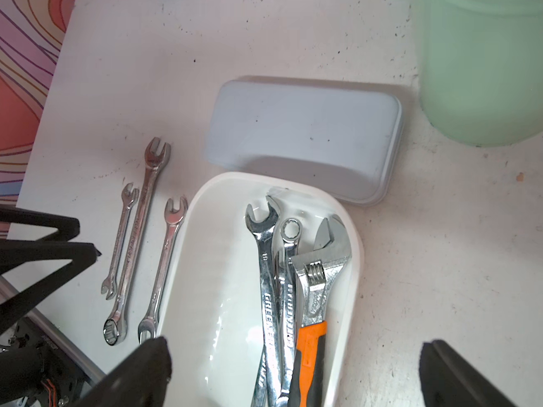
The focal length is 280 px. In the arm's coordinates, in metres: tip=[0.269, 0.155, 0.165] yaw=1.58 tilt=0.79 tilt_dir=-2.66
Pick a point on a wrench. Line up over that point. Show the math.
Wrench: pixel (154, 159)
Where the gripper would land: (382, 302)
Gap right in the picture ≈ -0.299 m
Gap up in the picture ≈ 0.160 m
Picture right, in the arm's axes = (cos(yaw), sin(yaw)) = (cos(1.58), sin(1.58)) = (-0.009, 1.000)
Picture up, in the arm's axes = (-sin(yaw), cos(yaw)) = (-1.000, -0.009)
Move = gap right × picture right + gap up × picture up = -0.299 × (-0.009, 1.000) + 0.160 × (-1.000, -0.009) = (-0.157, -0.300) m
Goal = tip + move = (0.269, 0.155) + (-0.157, -0.300) = (0.112, -0.145) m
Length of the move = √((-0.157)² + (-0.300)²) = 0.339 m
Lined up before moving (within 0.02 m)? 0.339 ≥ 0.02, so no
